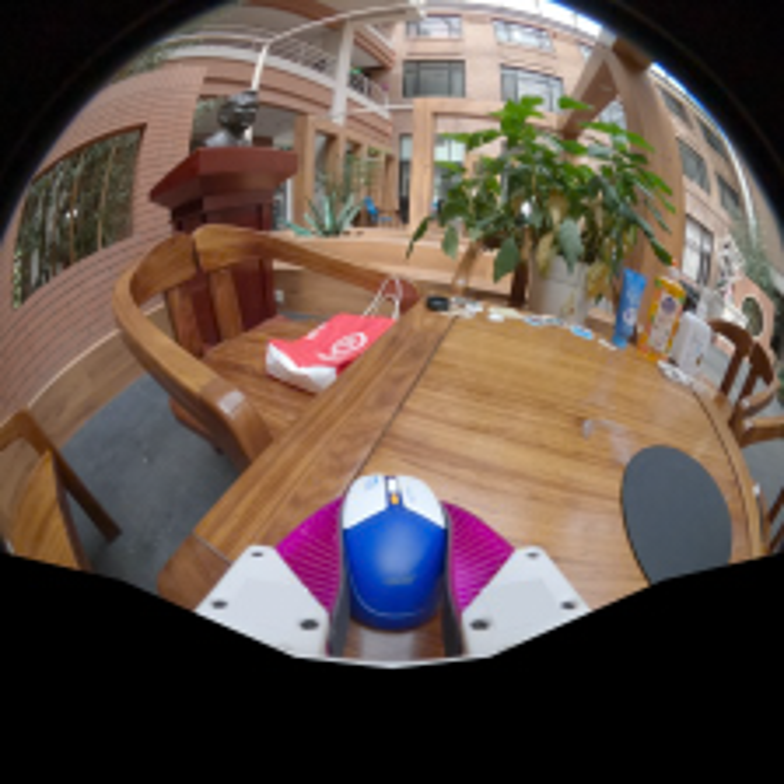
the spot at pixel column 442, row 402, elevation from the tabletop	0 millimeters
